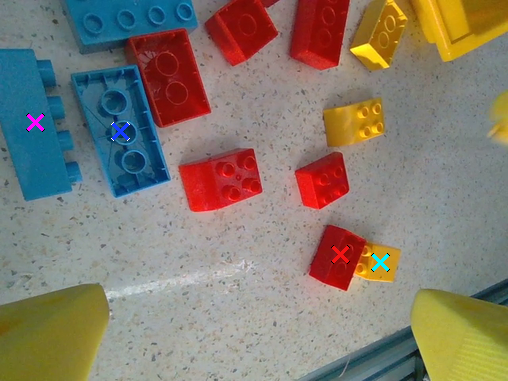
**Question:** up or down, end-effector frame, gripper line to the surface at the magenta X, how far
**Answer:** Up by 1.5 in.

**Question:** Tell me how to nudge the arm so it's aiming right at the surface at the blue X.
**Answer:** Left by 3.0 in, up by 1.0 in.

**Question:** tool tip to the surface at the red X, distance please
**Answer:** Approximately 7.1 in.

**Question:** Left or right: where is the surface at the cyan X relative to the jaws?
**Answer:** Right.

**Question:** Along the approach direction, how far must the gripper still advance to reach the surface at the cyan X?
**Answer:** Approximately 5.8 in.

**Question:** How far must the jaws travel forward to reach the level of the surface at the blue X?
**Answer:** Approximately 3.7 in.

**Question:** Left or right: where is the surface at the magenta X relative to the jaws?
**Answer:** Left.

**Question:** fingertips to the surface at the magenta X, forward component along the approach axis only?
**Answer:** Approximately 2.5 in.

